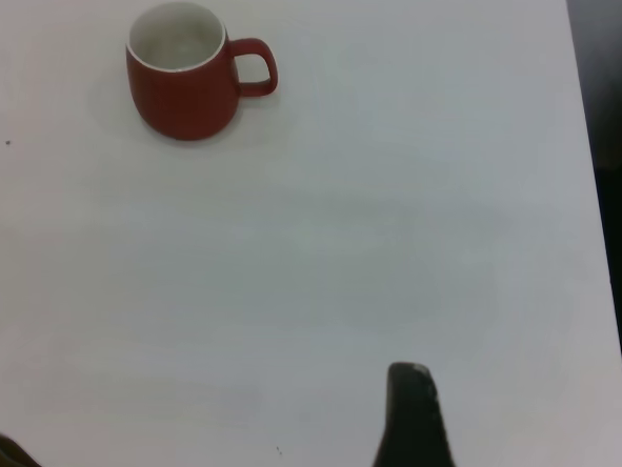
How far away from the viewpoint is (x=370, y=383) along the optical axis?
0.482m

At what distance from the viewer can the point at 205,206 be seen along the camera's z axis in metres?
0.550

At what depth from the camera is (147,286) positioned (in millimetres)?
511

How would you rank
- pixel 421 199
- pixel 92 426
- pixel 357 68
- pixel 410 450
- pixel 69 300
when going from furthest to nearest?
pixel 357 68
pixel 421 199
pixel 69 300
pixel 92 426
pixel 410 450

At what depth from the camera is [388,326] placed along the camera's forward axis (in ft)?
1.655

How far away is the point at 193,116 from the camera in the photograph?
54.4cm

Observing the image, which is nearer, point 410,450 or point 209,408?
point 410,450

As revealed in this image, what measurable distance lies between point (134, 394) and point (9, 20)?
0.416m

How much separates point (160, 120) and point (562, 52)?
41.0 centimetres

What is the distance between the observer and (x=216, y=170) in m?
0.569

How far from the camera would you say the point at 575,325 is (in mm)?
512

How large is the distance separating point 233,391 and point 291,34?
371 mm

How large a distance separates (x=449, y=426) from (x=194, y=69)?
0.331 m

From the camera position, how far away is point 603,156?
121.3cm

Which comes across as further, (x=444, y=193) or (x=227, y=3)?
(x=227, y=3)

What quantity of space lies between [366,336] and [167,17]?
1.031 feet

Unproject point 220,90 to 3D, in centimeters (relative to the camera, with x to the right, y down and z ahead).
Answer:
(-7.6, -12.0, 53.8)

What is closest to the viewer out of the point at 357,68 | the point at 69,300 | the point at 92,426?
the point at 92,426

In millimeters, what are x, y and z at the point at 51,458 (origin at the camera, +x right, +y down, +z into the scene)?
(-180, 156, 445)

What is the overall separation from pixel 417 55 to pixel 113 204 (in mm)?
333

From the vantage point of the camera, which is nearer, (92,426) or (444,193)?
(92,426)

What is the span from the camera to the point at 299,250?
533 mm

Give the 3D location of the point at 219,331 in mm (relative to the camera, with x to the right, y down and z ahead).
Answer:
(-71, 76, 495)
